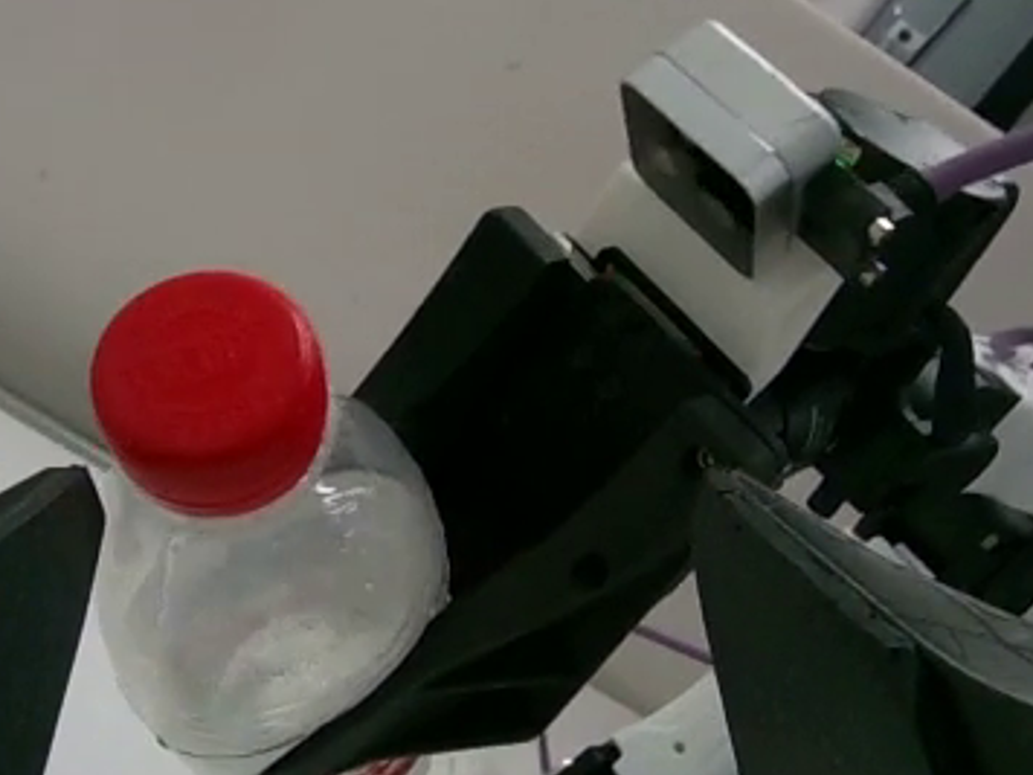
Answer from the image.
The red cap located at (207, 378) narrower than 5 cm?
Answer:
Yes
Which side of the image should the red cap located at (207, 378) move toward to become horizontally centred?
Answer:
Right
